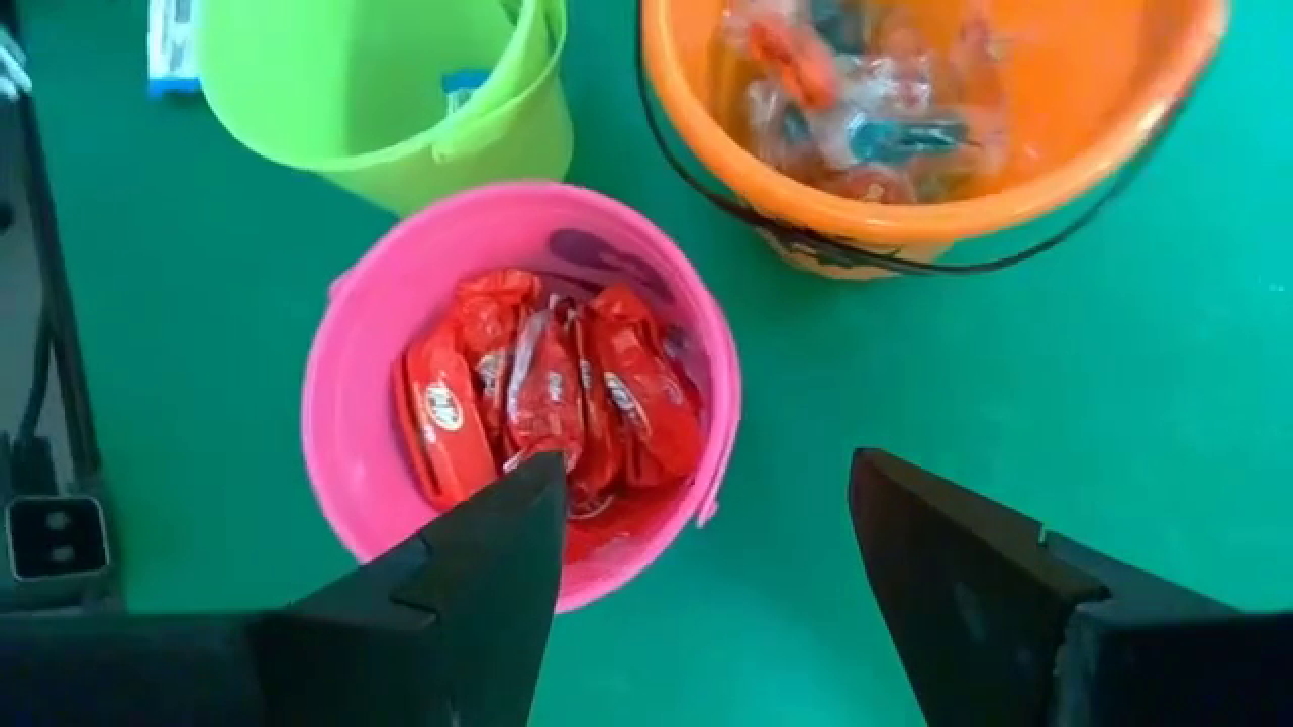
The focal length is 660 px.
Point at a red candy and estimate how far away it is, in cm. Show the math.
Location: (649, 392)
Endpoints: (624, 288), (670, 482)
Size in the image = √((670 − 624)² + (482 − 288)²) = 199 px
Actual size ≈ 8.3 cm
Depth = focal length × actual size ÷ size in the image = 660 × 8.3 ÷ 199 = 27.5 cm
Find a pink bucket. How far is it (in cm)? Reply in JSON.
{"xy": [550, 229], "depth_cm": 25.1}
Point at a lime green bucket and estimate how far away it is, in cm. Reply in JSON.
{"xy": [326, 69], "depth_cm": 32.7}
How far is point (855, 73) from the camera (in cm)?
24.3
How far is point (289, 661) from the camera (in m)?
0.038
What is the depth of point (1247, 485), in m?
0.281
